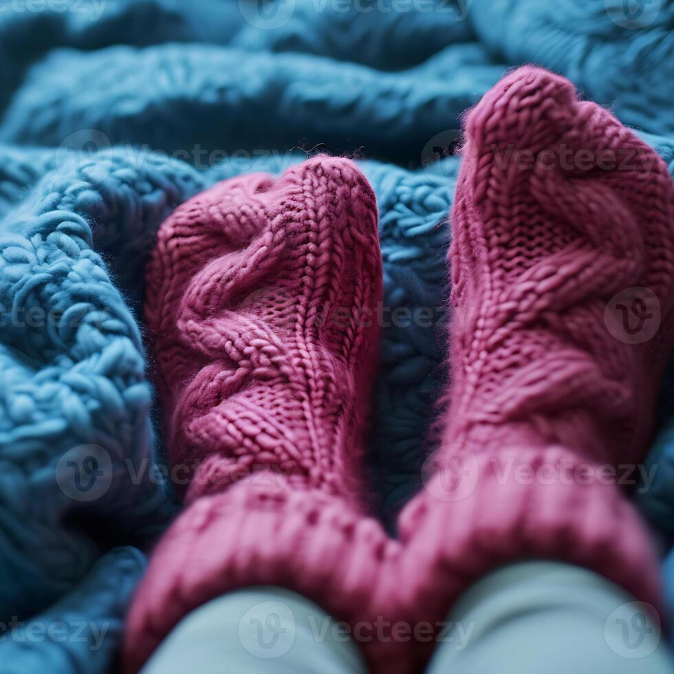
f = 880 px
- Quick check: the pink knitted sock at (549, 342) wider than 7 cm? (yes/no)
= Yes.
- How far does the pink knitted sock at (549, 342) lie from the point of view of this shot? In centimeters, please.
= 37.2
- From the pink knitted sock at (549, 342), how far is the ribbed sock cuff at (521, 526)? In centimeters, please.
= 10.1
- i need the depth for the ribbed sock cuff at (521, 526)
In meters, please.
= 0.301
